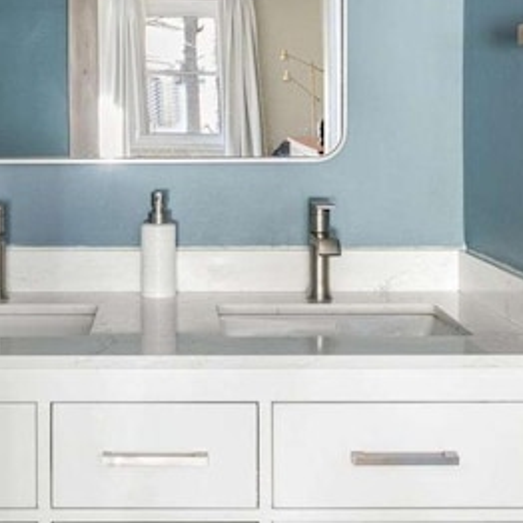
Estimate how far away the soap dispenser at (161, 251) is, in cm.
211.3
